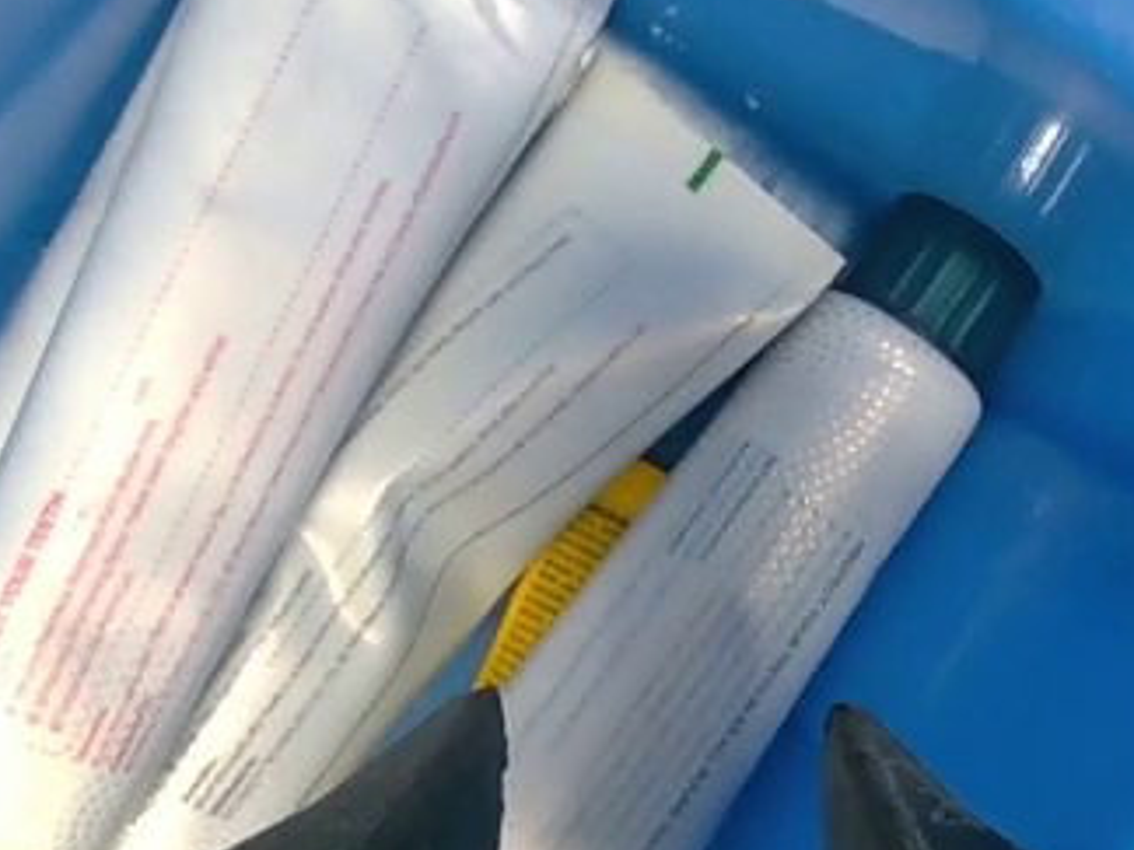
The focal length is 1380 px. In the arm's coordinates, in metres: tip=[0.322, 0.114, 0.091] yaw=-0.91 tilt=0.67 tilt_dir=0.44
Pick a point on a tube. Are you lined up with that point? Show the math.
Tube: at (656, 697)
Going straight down, the gripper lands at: (624, 629)
Offset right in the image ~ 0.004 m
Offset up in the image ~ -0.009 m
Image right, in the arm's axes = (cos(yaw), sin(yaw)) = (cos(-0.91), sin(-0.91)) = (0.614, -0.790)
Image up, in the arm's axes = (-sin(yaw), cos(yaw)) = (0.790, 0.614)
Move = offset right * image right + offset up * image up = 0.004 * (0.614, -0.790) + (-0.009) * (0.790, 0.614) = (-0.005, -0.009) m
Goal = tip + move = (0.322, 0.114) + (-0.005, -0.009) = (0.317, 0.105) m
Length of the move = sqrt((-0.005)**2 + (-0.009)**2) = 0.010 m
Lined up (within 0.02 m)? 0.010 < 0.02, so yes
